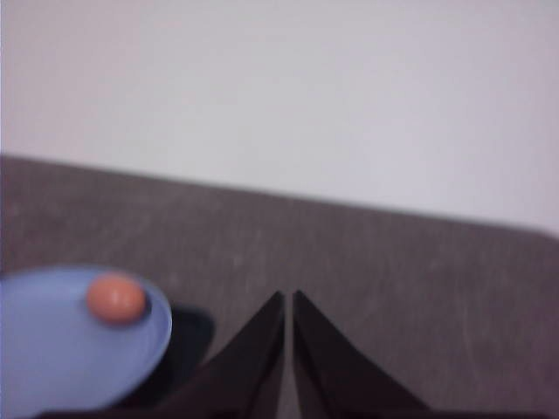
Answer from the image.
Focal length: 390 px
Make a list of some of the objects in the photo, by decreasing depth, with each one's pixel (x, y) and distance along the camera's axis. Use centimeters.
black object: [192, 333]; 38.0 cm
orange ball: [117, 298]; 35.5 cm
blue plate: [55, 355]; 33.2 cm

